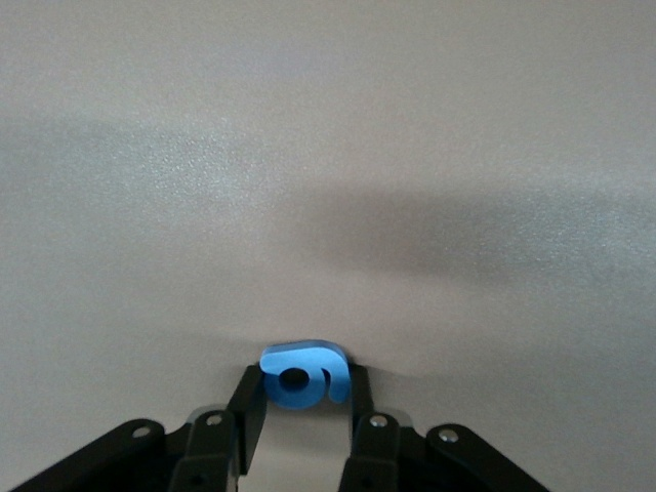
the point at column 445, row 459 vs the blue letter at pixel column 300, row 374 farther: blue letter at pixel column 300, row 374
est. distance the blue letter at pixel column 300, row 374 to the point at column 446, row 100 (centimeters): 11.6
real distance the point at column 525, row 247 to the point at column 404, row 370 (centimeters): 6.5
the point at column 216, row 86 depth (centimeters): 14.6
